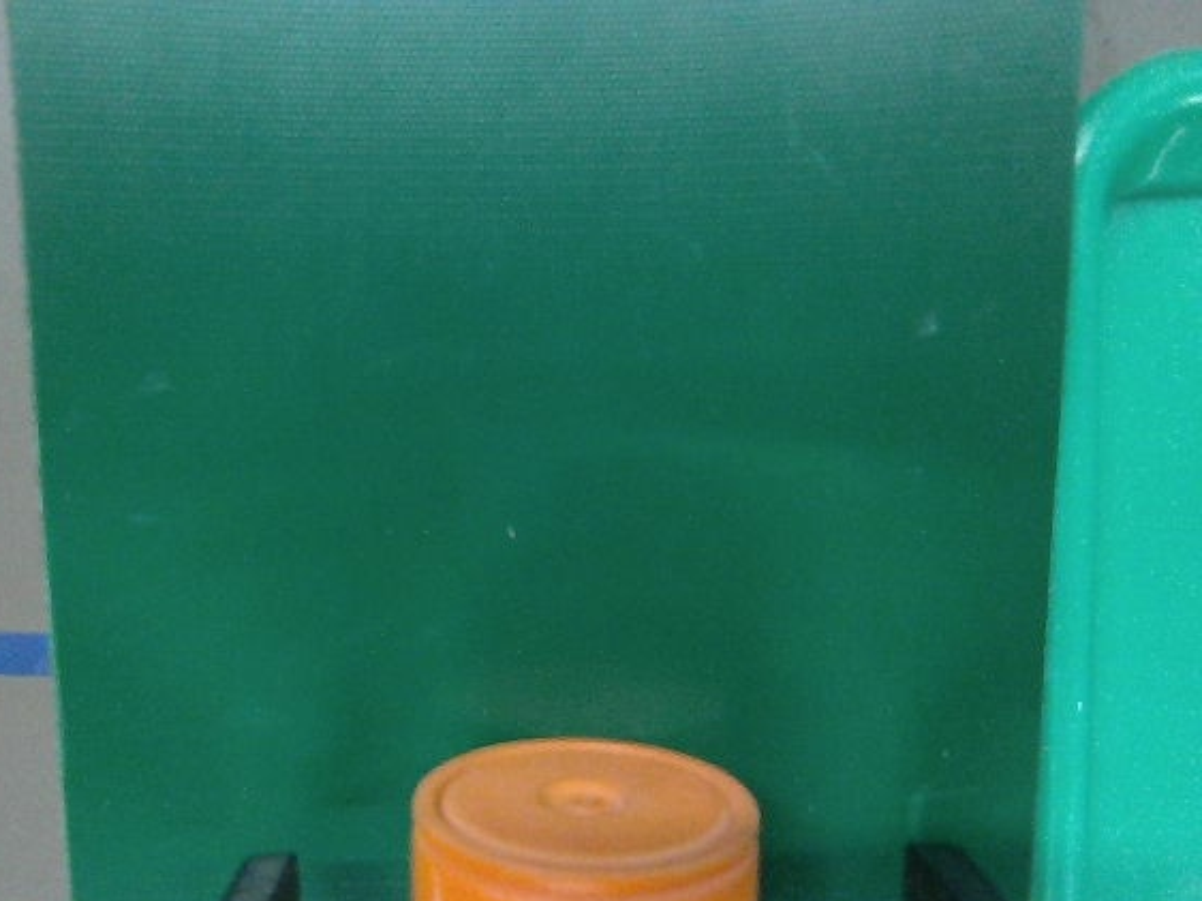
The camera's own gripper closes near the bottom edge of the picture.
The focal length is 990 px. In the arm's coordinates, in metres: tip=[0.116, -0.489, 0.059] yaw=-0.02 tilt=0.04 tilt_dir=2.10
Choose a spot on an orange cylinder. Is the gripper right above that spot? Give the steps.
Orange cylinder: at (587, 872)
Where the gripper would land: (595, 872)
Error right in the image ≈ -0.002 m
Error up in the image ≈ 0.017 m
Image right, in the arm's axes = (cos(yaw), sin(yaw)) = (cos(-0.02), sin(-0.02)) = (1.000, -0.020)
Image up, in the arm's axes = (-sin(yaw), cos(yaw)) = (0.020, 1.000)
Move = error right · image right + error up · image up = -0.002 · (1.000, -0.020) + 0.017 · (0.020, 1.000) = (-0.002, 0.017) m
Target = tip + move = (0.116, -0.489) + (-0.002, 0.017) = (0.114, -0.472) m
Length of the move = √((-0.002)² + 0.017²) = 0.017 m
Lined up (within 0.02 m)? 0.017 < 0.02, so yes
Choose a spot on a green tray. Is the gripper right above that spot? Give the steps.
Green tray: at (1119, 835)
Where the gripper would land: (595, 872)
Error right in the image ≈ 0.120 m
Error up in the image ≈ -0.022 m (as if seen from straight overhead; perspective puts the point's pixel above the landing spot)
Image right, in the arm's axes = (cos(yaw), sin(yaw)) = (cos(-0.02), sin(-0.02)) = (1.000, -0.020)
Image up, in the arm's axes = (-sin(yaw), cos(yaw)) = (0.020, 1.000)
Move = error right · image right + error up · image up = 0.120 · (1.000, -0.020) + (-0.022) · (0.020, 1.000) = (0.120, -0.024) m
Target = tip + move = (0.116, -0.489) + (0.120, -0.024) = (0.236, -0.513) m
Length of the move = √(0.120² + (-0.024)²) = 0.122 m
Lined up (within 0.02 m)? 0.122 ≥ 0.02, so no
